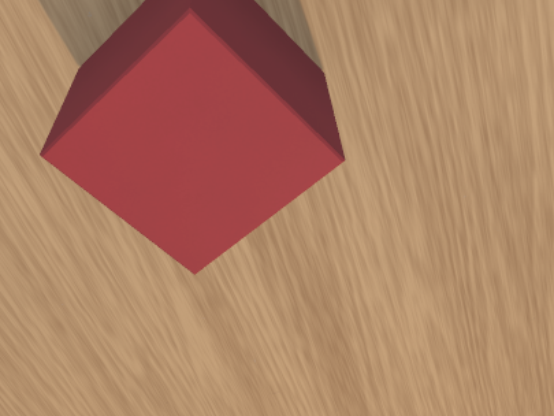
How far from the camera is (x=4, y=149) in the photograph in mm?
244

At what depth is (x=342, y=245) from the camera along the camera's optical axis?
0.28 meters

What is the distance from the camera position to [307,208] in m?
0.26

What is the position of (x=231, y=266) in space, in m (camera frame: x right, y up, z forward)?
(-0.018, -0.023, 0.279)

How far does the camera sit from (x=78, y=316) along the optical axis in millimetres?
291

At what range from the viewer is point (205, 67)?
0.554 feet

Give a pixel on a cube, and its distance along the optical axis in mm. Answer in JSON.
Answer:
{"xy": [196, 117], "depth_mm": 176}

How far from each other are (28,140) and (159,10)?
0.274ft

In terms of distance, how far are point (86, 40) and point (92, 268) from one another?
0.315 ft

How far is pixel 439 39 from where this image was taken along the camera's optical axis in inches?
8.99

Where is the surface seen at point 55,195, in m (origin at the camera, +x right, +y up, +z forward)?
(-0.082, 0.005, 0.256)

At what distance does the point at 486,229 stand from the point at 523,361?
0.08m

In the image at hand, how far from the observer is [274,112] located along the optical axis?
0.18 meters

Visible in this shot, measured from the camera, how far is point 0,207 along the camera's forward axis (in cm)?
25.8
